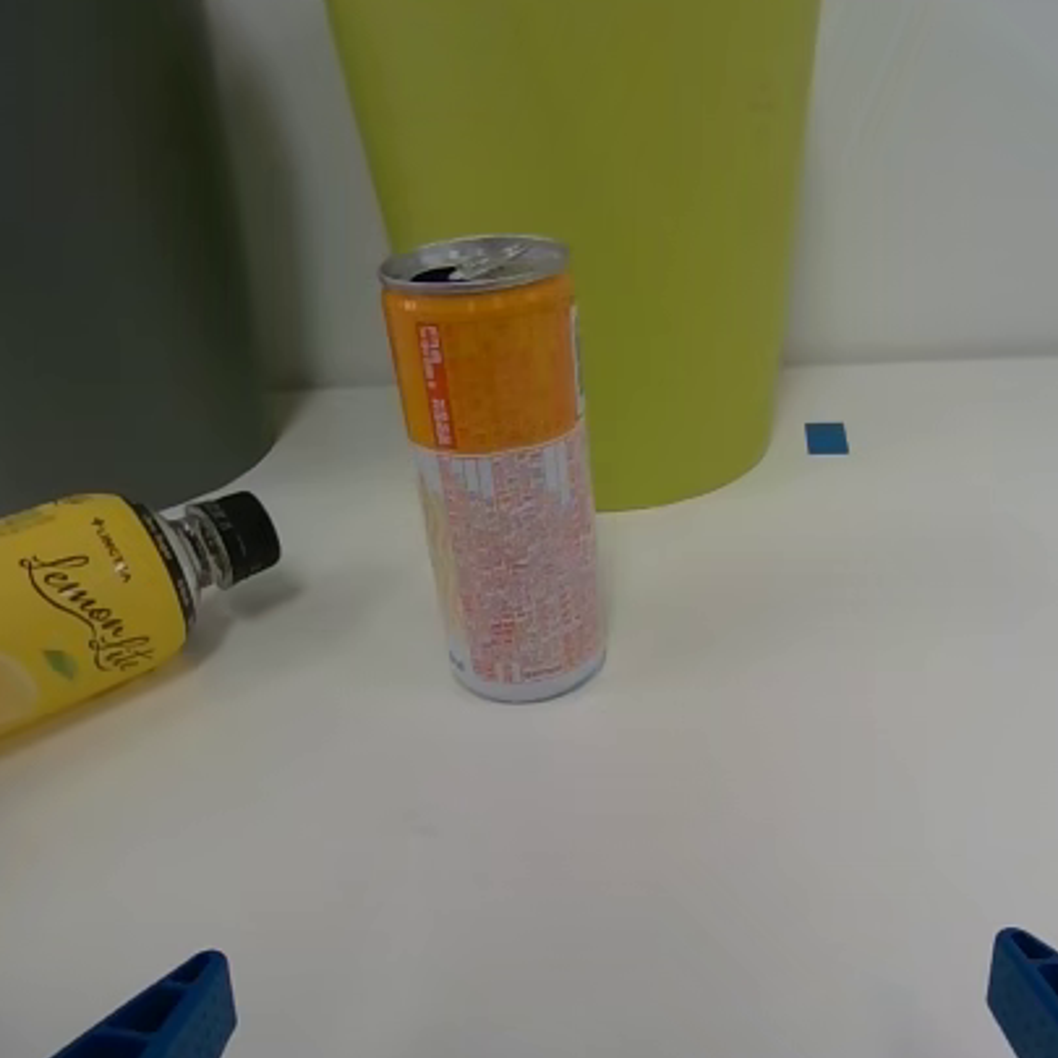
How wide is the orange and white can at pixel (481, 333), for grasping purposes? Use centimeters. 4.9
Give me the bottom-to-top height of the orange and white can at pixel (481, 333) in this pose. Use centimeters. 13.3
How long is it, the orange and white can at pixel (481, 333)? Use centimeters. 13.9
